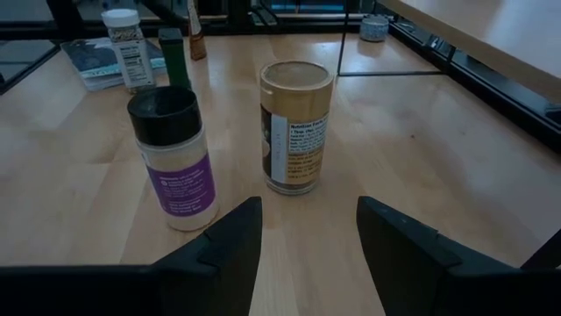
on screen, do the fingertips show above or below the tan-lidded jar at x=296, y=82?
Below.
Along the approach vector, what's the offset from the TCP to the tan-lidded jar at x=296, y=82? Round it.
14 centimeters.
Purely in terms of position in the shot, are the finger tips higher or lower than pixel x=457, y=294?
Higher.
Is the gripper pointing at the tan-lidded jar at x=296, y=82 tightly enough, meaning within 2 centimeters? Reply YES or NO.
NO.
